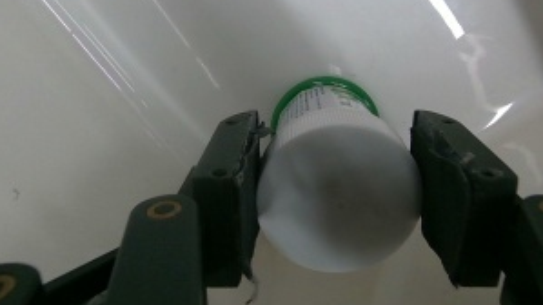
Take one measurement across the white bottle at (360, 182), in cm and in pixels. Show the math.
Real span: about 3.5 cm
Opposite edges: (264, 162), (421, 195)
Apparent span = sqrt((421 - 264)^2 + (195 - 162)^2) = 160 px
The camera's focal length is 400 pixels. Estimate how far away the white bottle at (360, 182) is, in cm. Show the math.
Distance = focal length * real span / apparent span = 400 * 3.5 / 160 = 8.8 cm
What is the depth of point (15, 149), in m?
0.148
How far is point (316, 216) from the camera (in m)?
0.084
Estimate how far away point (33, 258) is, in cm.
16.6
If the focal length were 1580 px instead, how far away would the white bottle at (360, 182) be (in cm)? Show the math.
Distance = focal length * real span / apparent span = 1580 * 3.5 / 160 = 34.6 cm
